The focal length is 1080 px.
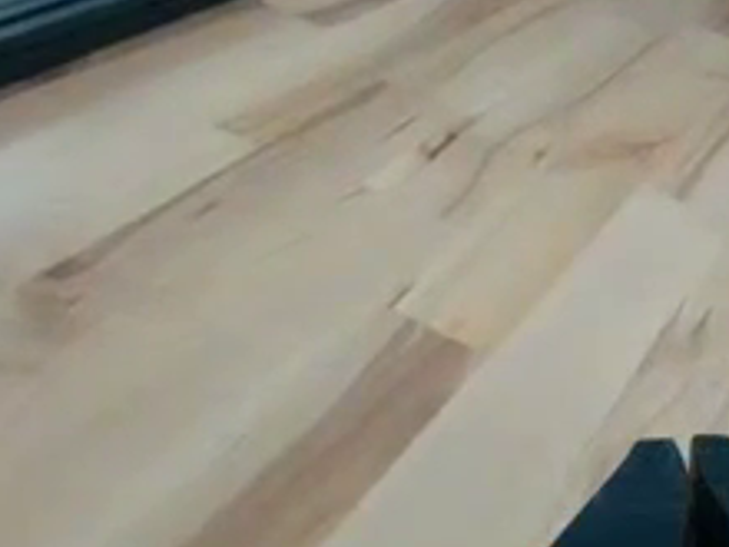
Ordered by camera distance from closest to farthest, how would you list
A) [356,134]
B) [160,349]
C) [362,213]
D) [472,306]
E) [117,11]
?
1. [160,349]
2. [472,306]
3. [362,213]
4. [356,134]
5. [117,11]

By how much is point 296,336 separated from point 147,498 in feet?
0.26

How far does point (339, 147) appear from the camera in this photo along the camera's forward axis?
0.45m

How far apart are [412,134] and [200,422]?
0.20m

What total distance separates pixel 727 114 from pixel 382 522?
0.34 m

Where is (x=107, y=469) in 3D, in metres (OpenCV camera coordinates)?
(-0.065, 0.052, 0.300)

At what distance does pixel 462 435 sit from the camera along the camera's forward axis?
0.32 meters

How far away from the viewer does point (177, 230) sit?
0.39 metres

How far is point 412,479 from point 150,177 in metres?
0.17

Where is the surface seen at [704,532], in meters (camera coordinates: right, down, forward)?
(0.027, 0.021, 0.083)

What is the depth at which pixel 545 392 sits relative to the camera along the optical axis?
341 mm

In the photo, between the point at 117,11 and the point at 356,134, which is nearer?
the point at 356,134

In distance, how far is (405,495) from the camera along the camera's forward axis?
0.30 m

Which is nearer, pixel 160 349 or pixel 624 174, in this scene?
pixel 160 349

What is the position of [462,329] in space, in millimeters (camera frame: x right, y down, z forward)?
(34, 19, 365)

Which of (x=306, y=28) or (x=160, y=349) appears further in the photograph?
(x=306, y=28)

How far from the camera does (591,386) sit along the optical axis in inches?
13.64

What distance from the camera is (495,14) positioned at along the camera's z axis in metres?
0.59

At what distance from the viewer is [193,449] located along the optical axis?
309 millimetres

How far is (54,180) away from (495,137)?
0.595 ft

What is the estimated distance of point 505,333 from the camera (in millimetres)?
365

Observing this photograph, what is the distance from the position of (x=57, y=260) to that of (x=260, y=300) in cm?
6.5

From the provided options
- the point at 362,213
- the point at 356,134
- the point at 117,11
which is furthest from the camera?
the point at 117,11
